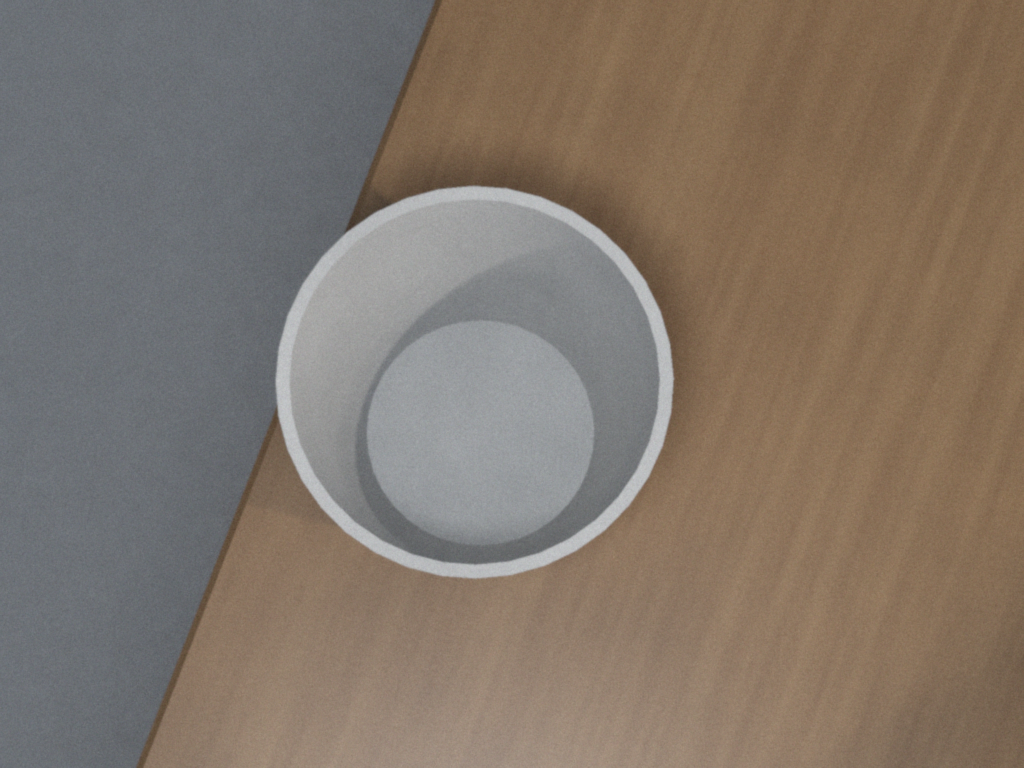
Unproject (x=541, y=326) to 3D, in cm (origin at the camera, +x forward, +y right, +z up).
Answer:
(79.8, 0.7, 1.4)

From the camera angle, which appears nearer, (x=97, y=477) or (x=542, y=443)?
(x=542, y=443)

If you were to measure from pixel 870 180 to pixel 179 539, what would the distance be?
0.88m

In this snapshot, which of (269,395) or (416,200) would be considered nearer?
(416,200)

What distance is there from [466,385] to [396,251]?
0.211 feet

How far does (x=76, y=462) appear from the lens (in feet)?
5.44

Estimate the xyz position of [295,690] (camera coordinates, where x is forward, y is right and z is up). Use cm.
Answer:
(79.6, -5.3, -7.5)

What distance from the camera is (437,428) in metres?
0.80

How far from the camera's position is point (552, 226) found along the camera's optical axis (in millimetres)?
737

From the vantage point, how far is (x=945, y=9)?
823 mm

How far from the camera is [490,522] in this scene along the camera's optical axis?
79.8 cm

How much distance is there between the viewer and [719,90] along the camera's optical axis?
0.82 metres

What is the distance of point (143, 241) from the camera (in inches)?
65.98

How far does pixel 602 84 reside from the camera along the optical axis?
0.82 m

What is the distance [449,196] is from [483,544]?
105 mm

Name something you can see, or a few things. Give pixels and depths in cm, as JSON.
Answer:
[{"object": "cup", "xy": [474, 382], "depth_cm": 80.4}]

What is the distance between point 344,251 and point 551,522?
100 mm
